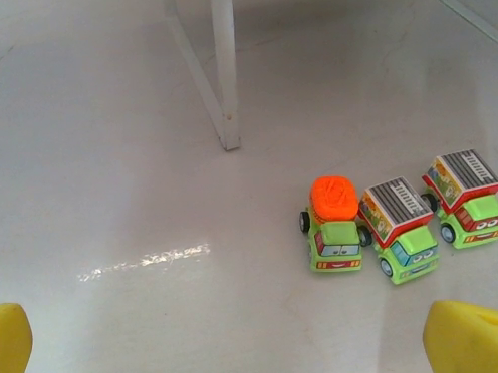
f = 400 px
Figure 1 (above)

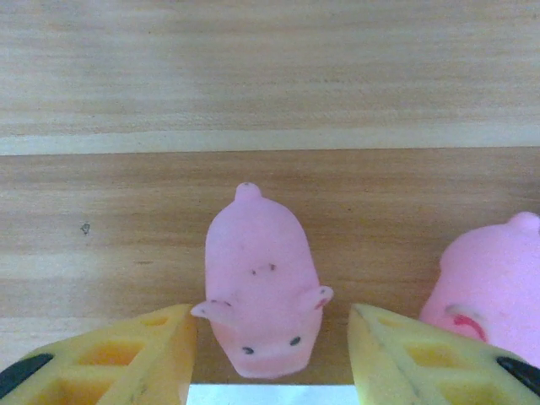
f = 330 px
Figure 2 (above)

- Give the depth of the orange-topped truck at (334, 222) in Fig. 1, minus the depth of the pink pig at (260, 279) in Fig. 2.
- 144 millimetres.
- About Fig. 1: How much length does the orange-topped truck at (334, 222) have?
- 55 millimetres.
